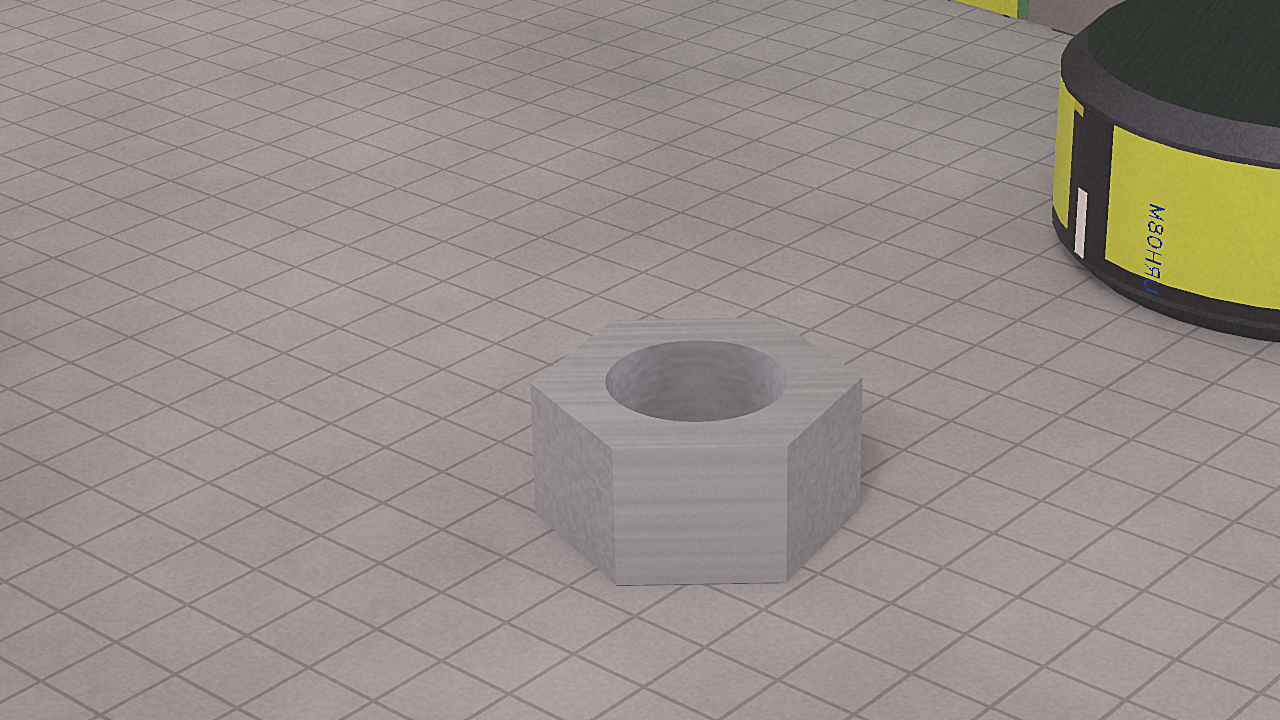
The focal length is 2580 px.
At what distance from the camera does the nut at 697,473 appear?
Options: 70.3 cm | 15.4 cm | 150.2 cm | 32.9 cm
32.9 cm
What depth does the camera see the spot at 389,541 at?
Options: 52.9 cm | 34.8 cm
34.8 cm
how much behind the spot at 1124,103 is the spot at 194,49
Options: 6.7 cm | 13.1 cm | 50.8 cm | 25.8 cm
13.1 cm
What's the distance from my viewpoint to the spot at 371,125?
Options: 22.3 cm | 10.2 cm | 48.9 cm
48.9 cm
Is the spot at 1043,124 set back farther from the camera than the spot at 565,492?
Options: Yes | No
Yes
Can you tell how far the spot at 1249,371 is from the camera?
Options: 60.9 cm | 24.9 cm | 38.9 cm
38.9 cm
